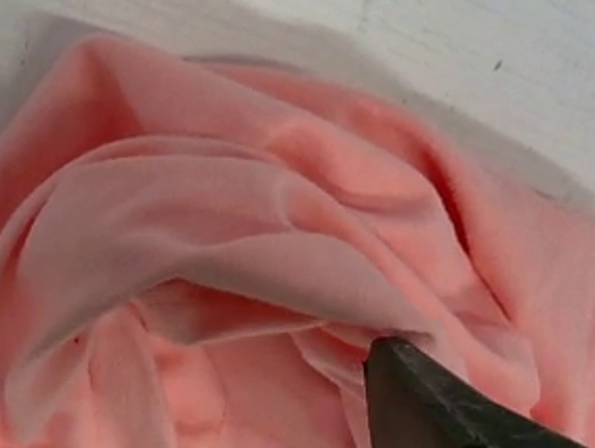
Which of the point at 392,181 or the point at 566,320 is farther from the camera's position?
the point at 566,320

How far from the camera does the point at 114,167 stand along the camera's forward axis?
0.517ft

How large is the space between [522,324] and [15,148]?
136 millimetres

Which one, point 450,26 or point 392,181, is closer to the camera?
point 392,181

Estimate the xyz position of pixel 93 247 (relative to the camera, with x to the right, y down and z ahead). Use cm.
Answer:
(-3.8, 0.4, 15.0)

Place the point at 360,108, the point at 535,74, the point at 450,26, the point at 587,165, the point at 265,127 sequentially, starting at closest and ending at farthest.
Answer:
the point at 265,127
the point at 360,108
the point at 450,26
the point at 535,74
the point at 587,165

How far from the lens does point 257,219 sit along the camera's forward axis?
0.15 meters

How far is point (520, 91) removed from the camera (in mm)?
260

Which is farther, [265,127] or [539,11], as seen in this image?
[539,11]

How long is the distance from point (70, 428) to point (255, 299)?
55mm

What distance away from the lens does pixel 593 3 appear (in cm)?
26.0

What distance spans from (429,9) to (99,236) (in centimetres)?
12.0

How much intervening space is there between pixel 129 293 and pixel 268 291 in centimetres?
2.5

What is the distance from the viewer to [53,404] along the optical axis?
167mm

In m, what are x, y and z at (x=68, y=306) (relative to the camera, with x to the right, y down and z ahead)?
(-0.042, 0.015, 0.148)

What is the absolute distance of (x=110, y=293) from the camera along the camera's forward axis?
144mm

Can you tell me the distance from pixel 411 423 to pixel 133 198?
67 millimetres

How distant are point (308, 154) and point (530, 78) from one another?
11.4cm

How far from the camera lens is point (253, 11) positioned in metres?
0.20

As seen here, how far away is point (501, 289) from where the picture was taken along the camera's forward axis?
0.710 ft

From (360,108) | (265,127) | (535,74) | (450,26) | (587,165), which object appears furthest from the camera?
(587,165)

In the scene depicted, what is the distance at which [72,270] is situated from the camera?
0.15m

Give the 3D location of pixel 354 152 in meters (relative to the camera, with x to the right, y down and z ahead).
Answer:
(0.012, -0.015, 0.179)
